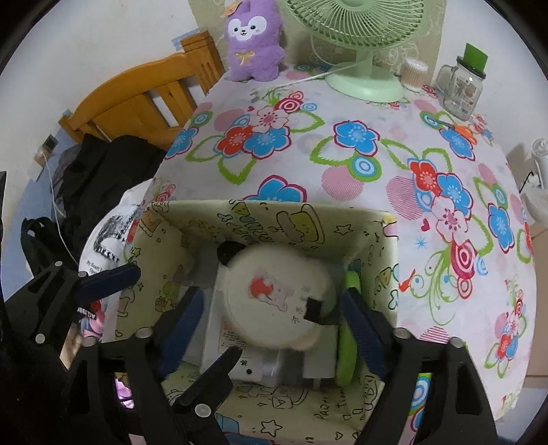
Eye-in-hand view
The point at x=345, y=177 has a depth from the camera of 0.25 m.
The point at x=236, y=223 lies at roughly 0.16 m from the camera.
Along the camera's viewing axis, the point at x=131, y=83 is 0.43 m out.
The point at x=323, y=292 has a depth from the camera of 0.16 m.
